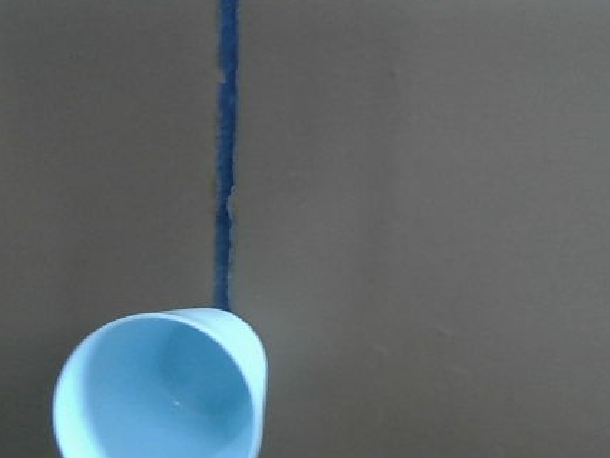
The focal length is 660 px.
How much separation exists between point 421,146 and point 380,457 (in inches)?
5.93

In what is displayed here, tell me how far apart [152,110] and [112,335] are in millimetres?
117

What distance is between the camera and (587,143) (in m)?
0.30

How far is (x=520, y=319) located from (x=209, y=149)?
16.9 cm

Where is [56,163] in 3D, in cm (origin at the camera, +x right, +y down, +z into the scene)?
(-12.1, -3.2, 32.7)

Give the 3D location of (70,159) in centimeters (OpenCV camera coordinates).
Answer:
(-11.4, -3.4, 32.7)

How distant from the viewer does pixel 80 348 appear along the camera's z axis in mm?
249

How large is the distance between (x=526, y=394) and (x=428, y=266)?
0.250ft

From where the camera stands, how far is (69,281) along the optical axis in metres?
0.33

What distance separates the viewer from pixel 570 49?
30.4 cm

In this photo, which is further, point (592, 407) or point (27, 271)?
point (27, 271)

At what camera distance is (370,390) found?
12.50 inches

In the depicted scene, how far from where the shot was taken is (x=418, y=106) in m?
0.31

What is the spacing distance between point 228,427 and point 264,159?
0.13 metres

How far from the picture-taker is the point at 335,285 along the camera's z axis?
317mm

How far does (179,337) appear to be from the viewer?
0.32m

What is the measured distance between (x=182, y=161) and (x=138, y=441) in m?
0.13

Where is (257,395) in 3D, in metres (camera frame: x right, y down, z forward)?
(-0.018, 0.063, 0.250)

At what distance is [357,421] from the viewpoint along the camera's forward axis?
0.32 metres
